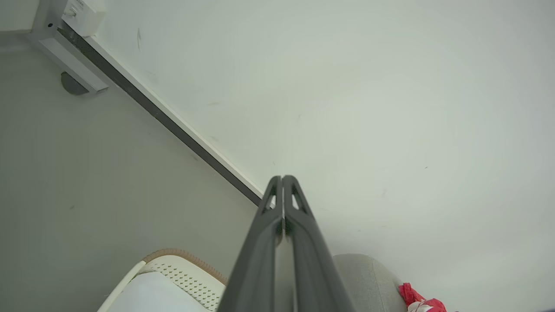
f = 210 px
**Question:** Give me the depth of pixel (494, 28). Answer in inches. Number only.
**Answer:** 18.6

**Question:** For pixel (500, 98) and pixel (422, 192), whose distance to the camera is larger?
**Answer:** pixel (422, 192)

**Question:** what depth is pixel (399, 207) at
Answer in inches. Number only.
**Answer:** 31.8

**Question:** Which is closer to the camera if you compare pixel (511, 240) and pixel (171, 160)?
**Answer:** pixel (171, 160)

**Question:** camera to pixel (412, 255) distance pls
Answer in inches. Number only.
**Answer:** 37.4

**Question:** What's the 3D distance pixel (422, 192) to pixel (399, 207) (inches)? Number only.
**Answer:** 3.9

